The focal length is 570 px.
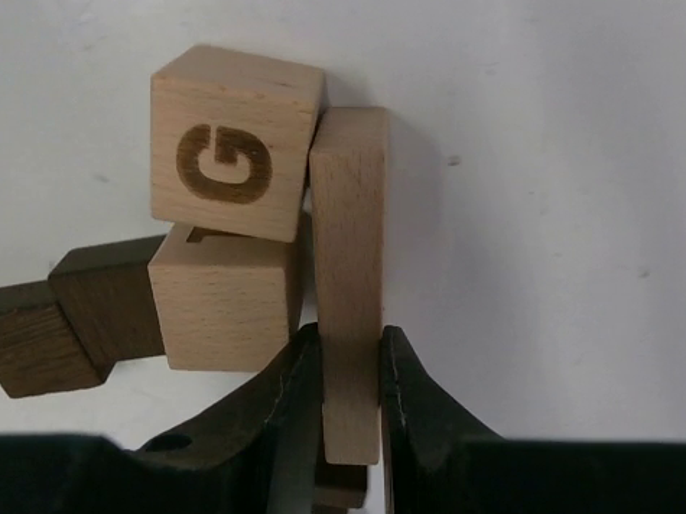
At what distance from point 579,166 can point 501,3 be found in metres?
0.04

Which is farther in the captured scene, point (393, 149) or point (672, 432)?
point (672, 432)

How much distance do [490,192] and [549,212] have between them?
0.02 metres

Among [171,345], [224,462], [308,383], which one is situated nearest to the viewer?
[224,462]

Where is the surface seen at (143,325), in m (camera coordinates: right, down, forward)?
(-0.052, 0.018, 0.151)

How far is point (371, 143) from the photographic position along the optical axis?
111 millimetres

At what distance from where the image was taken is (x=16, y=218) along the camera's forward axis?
0.498ft

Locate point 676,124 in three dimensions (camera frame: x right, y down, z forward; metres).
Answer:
(0.079, -0.031, 0.130)

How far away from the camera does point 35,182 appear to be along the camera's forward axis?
146mm

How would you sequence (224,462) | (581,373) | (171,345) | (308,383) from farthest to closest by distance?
(581,373), (171,345), (308,383), (224,462)

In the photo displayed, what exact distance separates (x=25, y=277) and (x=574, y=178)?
0.15 m

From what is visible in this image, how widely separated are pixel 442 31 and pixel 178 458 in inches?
3.95

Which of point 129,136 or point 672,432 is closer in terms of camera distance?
point 129,136

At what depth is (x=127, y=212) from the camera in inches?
5.89

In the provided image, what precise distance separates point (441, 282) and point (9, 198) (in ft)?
0.38

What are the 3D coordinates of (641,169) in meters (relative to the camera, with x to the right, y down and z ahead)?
(0.074, -0.022, 0.136)

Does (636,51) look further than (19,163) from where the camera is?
No

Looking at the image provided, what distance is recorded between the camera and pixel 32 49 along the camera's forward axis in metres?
0.13

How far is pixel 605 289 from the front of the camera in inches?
6.10

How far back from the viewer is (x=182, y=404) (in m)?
0.18

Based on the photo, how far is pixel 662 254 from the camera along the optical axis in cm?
14.8

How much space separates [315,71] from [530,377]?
111mm

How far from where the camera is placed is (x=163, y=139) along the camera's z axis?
4.31 inches
